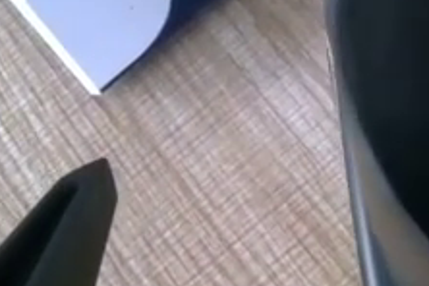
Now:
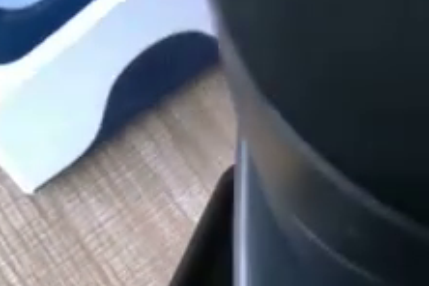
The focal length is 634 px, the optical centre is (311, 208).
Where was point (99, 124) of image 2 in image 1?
[169, 4]
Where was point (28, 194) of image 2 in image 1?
[94, 96]
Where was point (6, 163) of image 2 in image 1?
[64, 53]
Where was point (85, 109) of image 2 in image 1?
out of view
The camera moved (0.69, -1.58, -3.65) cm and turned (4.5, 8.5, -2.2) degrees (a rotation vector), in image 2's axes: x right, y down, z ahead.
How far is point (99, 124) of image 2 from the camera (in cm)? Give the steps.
Same point in image 1: (169, 4)
Lens distortion: small
Corrected for the turn = (169, 4) rotated by (-4.5, -8.5, 2.2) degrees = (78, 43)
Shift in y = 43 − 124 = -81 px
Pixels from centre = 43 − 208 = -165 px
Depth = (focal length × move down − pixels from centre × move ahead) / shift = (634 × (-1.58) − (-165) × (-3.65)) / (-81) = (-1001.72 − 602.25) / (-81) = -1603.97 / (-81) = 19.8 cm
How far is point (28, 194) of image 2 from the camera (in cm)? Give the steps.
Same point in image 1: (94, 96)
Lens distortion: small
Corrected for the turn = (94, 96) rotated by (-4.5, -8.5, 2.2) degrees = (-10, 131)
Shift in y = 131 − 194 = -63 px
Pixels from centre = 131 − 208 = -77 px
Depth = (focal length × move down − pixels from centre × move ahead) / shift = (634 × (-1.58) − (-77) × (-3.65)) / (-63) = (-1001.72 − 281.05) / (-63) = -1282.77 / (-63) = 20.4 cm
